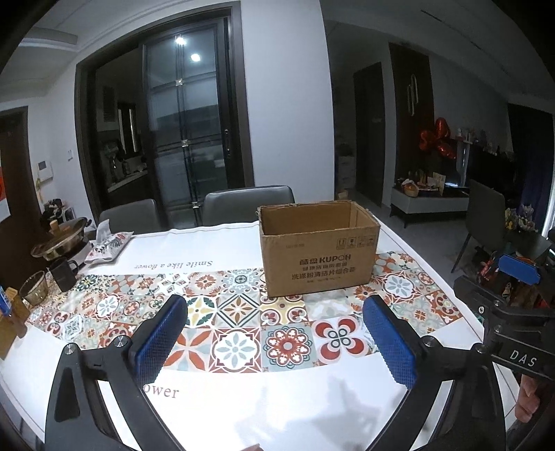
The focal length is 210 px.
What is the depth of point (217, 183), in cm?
159.5
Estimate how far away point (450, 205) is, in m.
2.07
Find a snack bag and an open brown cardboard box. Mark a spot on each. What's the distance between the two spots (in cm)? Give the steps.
Snack bag: at (110, 245), depth ≈ 60.4 cm
Open brown cardboard box: at (316, 253), depth ≈ 39.1 cm
Offset across the image ≈ 67.5 cm
Depth offset = 60.4 − 39.1 = 21.3 cm
Distance = √(offset across the image² + depth offset²) = √(67.5² + 21.3²) = 70.8 cm
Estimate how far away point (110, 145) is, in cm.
215.9
